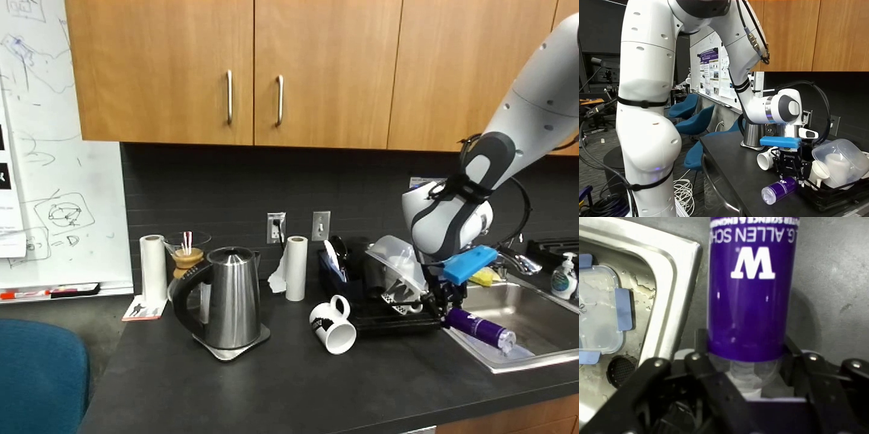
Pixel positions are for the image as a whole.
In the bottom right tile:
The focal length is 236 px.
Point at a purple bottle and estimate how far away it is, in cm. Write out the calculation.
Location: (752, 296)
Endpoints: (709, 280), (790, 283)
Size in the image = √((790 − 709)² + (283 − 280)²) = 81 px
True size ≈ 4.6 cm
Distance from the camera = focal length × true size / size in the image = 236 × 4.6 / 81 = 13.4 cm
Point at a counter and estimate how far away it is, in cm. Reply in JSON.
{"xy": [851, 299], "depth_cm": 23.6}
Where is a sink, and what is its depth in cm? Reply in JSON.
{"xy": [670, 263], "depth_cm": 28.0}
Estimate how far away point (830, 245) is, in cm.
23.6
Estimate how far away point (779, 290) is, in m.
0.127
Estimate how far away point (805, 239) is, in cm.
24.1
